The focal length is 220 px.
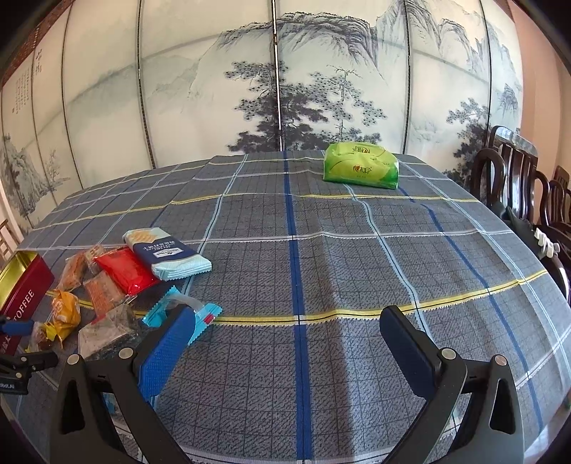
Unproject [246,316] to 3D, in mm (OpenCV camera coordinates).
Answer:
(-32, 60, 166)

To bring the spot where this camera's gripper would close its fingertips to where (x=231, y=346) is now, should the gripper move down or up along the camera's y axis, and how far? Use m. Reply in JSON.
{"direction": "down", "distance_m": 0.040}

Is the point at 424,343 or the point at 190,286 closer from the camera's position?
the point at 424,343

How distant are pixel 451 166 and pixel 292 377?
1.082m

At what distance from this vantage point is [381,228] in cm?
25.8

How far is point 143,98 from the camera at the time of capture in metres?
0.541

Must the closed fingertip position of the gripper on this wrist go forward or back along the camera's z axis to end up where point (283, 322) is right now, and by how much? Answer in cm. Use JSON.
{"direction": "forward", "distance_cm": 3.3}

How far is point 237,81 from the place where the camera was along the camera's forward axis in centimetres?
54.9

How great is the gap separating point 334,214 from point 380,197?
0.340ft

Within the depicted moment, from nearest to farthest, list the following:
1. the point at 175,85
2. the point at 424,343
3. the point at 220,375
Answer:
the point at 424,343 < the point at 220,375 < the point at 175,85

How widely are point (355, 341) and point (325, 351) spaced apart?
23 mm

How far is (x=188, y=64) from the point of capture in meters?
0.495

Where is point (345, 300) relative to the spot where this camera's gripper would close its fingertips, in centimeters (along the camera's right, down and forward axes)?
(4.9, 1.2, 4.4)

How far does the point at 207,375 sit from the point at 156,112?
2.716 feet

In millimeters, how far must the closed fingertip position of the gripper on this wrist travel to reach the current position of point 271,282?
69

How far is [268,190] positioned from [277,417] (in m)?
0.320

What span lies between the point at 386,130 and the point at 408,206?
21.99 inches

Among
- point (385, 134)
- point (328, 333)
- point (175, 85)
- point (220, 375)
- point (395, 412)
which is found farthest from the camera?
point (385, 134)

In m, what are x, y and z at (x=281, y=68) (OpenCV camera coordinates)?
(-0.014, -0.539, 0.527)

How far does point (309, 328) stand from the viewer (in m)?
0.156

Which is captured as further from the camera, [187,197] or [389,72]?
[389,72]

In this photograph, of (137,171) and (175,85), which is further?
(137,171)

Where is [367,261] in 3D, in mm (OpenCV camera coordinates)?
(83, 20, 213)

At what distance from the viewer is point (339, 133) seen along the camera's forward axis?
2.238ft

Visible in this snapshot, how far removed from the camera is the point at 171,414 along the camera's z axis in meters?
0.098

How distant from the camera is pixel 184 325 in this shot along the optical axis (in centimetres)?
8.5

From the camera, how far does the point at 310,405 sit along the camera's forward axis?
109 millimetres
